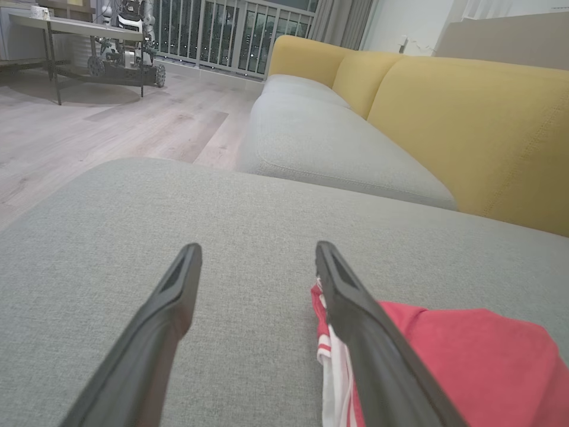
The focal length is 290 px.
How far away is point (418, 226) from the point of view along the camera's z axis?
0.450 m

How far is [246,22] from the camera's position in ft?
11.889

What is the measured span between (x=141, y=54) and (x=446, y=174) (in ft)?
9.000

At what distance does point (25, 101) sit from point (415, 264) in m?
2.327

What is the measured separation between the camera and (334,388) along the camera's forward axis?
18.9cm

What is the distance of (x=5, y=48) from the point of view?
5.706 ft

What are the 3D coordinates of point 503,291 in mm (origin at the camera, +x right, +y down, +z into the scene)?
(254, 91, 349)

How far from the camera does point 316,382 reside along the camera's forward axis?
0.207 meters

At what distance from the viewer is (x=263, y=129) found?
0.901m

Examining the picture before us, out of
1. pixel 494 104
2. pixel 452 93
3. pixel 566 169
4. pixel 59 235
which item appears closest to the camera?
pixel 59 235

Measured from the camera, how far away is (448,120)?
96.9cm

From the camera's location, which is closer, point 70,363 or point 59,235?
point 70,363

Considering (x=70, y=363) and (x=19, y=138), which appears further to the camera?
(x=19, y=138)

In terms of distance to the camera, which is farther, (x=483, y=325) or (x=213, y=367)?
(x=483, y=325)

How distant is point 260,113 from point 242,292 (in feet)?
3.195

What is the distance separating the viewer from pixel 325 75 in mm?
2795

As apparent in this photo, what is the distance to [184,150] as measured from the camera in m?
1.533

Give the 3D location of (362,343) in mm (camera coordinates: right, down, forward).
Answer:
(19, 32, 71)

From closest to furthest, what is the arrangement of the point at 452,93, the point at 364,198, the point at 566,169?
the point at 364,198, the point at 566,169, the point at 452,93

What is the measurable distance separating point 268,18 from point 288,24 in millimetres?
257

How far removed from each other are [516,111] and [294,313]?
2.593ft

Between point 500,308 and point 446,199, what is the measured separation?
51.9cm

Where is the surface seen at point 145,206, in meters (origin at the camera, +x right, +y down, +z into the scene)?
(-0.169, -0.009, 0.339)
